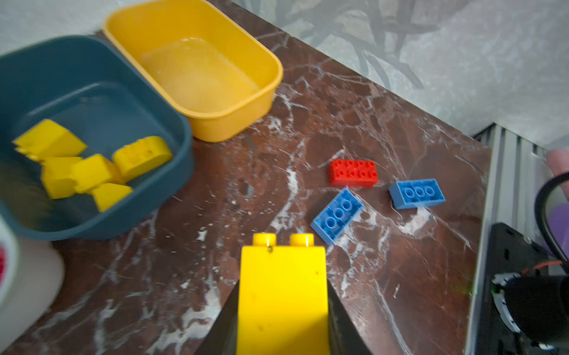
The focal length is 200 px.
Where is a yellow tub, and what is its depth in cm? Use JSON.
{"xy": [210, 68], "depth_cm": 35.4}
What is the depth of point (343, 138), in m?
0.330
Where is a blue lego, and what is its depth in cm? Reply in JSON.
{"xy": [340, 211], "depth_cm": 25.1}
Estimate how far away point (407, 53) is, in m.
0.397
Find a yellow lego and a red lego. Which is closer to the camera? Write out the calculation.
Yellow lego: at (143, 156), depth ≈ 24.7 cm
Red lego: at (350, 173), depth ≈ 27.8 cm
Compare the depths: 24.7 < 27.8
Answer: yellow lego
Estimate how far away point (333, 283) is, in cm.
23.3
